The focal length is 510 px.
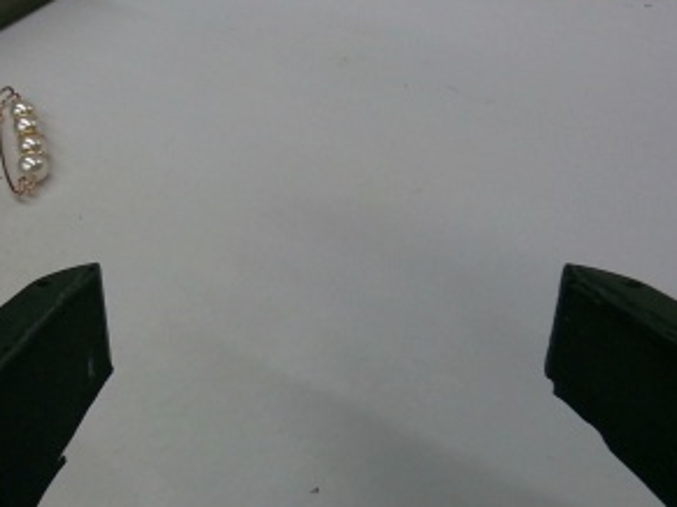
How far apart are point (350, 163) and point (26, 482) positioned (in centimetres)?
17.0

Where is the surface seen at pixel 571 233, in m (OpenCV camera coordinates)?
(0.083, -0.007, 0.193)

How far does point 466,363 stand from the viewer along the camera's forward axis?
0.513 feet

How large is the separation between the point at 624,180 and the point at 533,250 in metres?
0.059

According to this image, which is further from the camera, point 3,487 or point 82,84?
point 82,84

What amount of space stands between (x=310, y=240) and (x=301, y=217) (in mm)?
12

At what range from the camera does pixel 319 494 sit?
0.425ft

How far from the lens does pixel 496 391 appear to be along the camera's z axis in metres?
0.151

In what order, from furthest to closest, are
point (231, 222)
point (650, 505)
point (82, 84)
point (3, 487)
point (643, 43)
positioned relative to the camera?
1. point (643, 43)
2. point (82, 84)
3. point (231, 222)
4. point (650, 505)
5. point (3, 487)

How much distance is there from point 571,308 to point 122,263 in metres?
0.141

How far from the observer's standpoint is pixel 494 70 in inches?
10.30

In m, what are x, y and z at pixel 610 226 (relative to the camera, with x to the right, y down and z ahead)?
(0.098, -0.010, 0.196)

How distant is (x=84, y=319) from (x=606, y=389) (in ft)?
0.276

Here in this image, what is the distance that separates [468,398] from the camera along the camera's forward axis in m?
0.149

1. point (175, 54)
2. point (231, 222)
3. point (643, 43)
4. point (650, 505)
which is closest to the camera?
point (650, 505)

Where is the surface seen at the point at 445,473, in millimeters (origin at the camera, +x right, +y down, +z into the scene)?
(27, 57, 136)

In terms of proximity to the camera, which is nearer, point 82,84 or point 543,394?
point 543,394

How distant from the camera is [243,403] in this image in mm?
143

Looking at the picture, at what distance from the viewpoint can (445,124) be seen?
0.759 ft

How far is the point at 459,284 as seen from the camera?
0.575ft

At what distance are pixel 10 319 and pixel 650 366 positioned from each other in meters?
0.090

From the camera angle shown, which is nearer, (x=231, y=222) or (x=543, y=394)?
(x=543, y=394)

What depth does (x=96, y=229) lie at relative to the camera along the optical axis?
0.594ft
